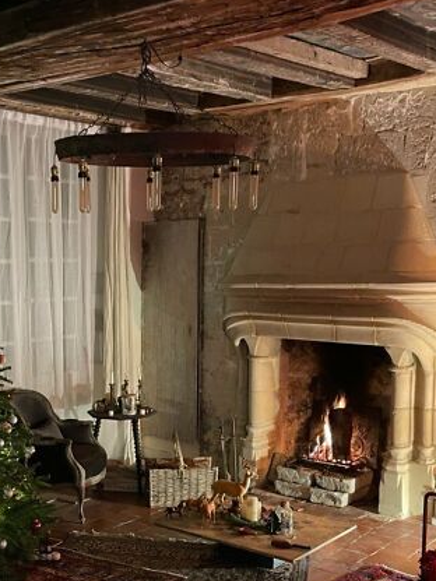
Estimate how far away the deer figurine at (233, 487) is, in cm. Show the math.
Endpoints: (212, 495), (256, 474)
Actual size ≈ 29.2 cm
Apparent size = √((256 - 212)² + (495 - 474)²) = 49 px
Focal length ≈ 850 px
Distance = focal length · actual size / apparent size = 850 · 29.2 / 49 = 506.5 cm
